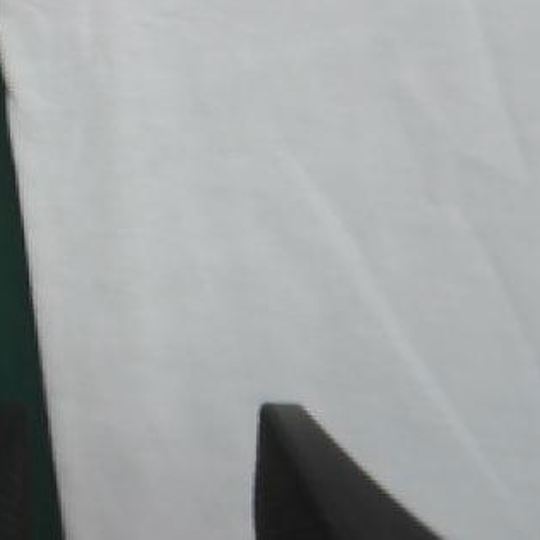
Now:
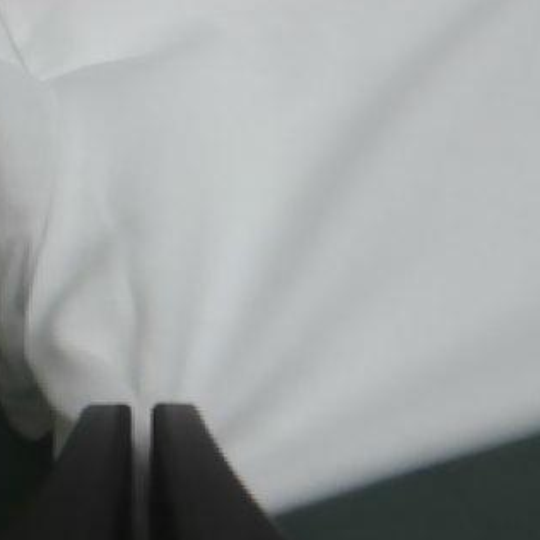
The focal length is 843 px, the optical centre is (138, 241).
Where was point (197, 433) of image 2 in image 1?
on the gripper
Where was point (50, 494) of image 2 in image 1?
on the gripper
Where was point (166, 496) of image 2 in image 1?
on the gripper
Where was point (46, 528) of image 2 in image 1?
on the gripper
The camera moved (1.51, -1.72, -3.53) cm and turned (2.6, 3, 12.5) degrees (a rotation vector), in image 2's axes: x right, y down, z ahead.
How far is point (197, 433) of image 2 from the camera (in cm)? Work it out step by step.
In image 1: it moves with the camera, so can't triangulate
Estimated depth ≈ 10.5 cm
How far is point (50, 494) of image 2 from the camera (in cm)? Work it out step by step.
In image 1: it moves with the camera, so can't triangulate
Estimated depth ≈ 9.0 cm
